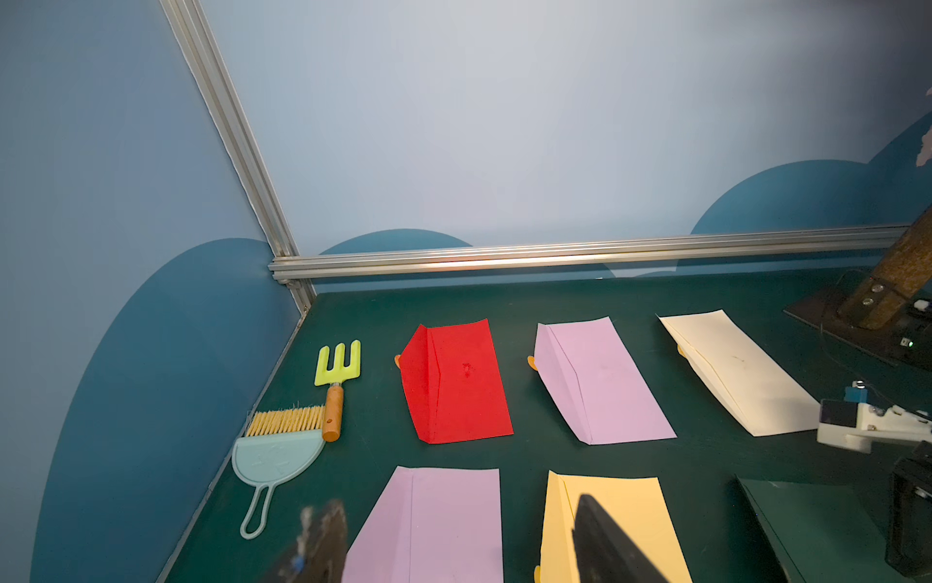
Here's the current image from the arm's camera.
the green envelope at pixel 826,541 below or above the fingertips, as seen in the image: below
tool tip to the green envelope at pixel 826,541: 17 inches
